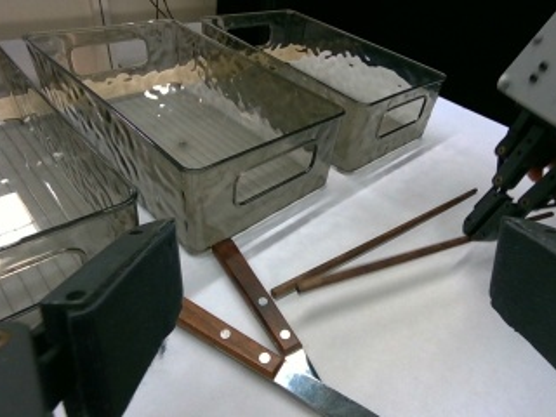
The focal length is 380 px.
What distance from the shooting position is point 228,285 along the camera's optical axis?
0.852 ft

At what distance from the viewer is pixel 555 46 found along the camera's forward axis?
19.4 centimetres

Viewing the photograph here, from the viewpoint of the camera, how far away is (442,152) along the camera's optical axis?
0.429 metres

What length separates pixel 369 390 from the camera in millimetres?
212

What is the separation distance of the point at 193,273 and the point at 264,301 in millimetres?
57

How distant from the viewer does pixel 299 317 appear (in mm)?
246

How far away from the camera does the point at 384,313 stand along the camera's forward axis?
25.3cm

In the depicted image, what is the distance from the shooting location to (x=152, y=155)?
0.822ft

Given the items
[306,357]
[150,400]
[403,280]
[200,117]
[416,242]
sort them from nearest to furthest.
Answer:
[150,400]
[306,357]
[403,280]
[416,242]
[200,117]

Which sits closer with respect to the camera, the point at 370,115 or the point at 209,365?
the point at 209,365

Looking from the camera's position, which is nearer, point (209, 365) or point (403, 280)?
point (209, 365)

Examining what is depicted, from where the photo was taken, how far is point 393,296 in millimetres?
265

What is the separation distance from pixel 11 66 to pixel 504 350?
1.410 feet

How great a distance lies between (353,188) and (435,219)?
0.264 ft

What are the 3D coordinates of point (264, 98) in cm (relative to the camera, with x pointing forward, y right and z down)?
(37.6, -1.2, -11.0)

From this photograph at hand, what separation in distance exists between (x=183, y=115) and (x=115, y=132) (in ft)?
0.481

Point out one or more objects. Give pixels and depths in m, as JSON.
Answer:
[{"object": "wooden handles", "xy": [256, 301], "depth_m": 0.241}]

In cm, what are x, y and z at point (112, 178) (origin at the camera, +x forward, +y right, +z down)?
(22.5, -9.5, -1.8)
